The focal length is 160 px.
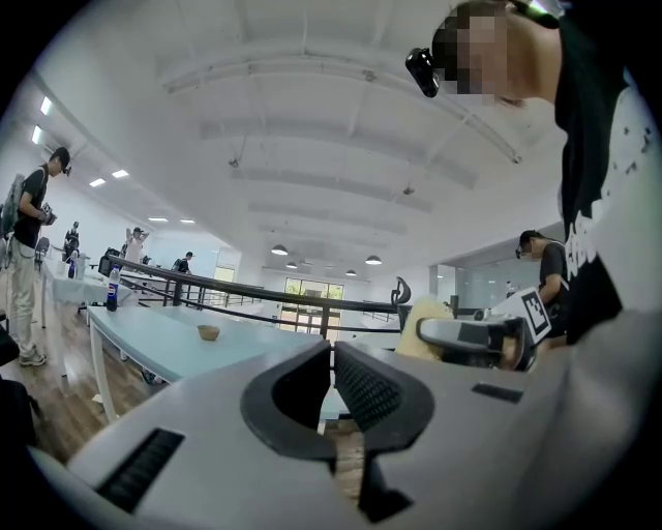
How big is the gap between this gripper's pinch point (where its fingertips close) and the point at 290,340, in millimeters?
860

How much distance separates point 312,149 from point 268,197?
89.43 inches

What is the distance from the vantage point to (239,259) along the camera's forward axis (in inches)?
220.08

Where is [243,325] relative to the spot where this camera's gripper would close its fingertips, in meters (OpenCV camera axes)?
(-0.592, 0.355, 0.841)

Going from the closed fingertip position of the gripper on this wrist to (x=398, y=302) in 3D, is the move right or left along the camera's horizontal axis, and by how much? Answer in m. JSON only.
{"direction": "right", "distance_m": 0.431}

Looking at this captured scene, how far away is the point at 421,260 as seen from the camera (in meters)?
4.568

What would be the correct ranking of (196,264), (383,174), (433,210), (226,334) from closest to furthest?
(226,334) < (383,174) < (433,210) < (196,264)

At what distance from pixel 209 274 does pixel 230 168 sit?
3.908m

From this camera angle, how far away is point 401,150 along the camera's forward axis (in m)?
2.338

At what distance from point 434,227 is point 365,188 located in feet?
7.508

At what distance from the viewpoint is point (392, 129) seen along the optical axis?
2002mm

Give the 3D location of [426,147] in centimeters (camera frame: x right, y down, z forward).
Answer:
(172.8, -210.7, 215.8)

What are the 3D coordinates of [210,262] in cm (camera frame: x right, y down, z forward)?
(-453.8, -11.0, 515.6)

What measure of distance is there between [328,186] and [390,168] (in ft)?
4.971

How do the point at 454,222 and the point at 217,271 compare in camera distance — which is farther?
the point at 217,271

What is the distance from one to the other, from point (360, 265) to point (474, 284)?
15.715 ft

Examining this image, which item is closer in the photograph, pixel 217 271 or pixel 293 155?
pixel 293 155

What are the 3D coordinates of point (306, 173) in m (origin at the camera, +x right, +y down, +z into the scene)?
(-0.553, -2.197, 3.424)

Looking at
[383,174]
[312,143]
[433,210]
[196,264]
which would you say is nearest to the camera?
[312,143]

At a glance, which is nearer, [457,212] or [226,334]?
[226,334]

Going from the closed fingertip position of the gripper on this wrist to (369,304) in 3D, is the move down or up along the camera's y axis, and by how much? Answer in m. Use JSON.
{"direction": "down", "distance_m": 0.281}

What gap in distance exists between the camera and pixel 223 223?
3.921 meters

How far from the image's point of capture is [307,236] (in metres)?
6.157

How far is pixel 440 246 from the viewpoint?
3.821 m

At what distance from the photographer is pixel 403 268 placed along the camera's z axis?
5.499 metres

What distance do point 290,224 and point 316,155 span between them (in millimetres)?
3097

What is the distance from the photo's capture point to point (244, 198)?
4.432 m
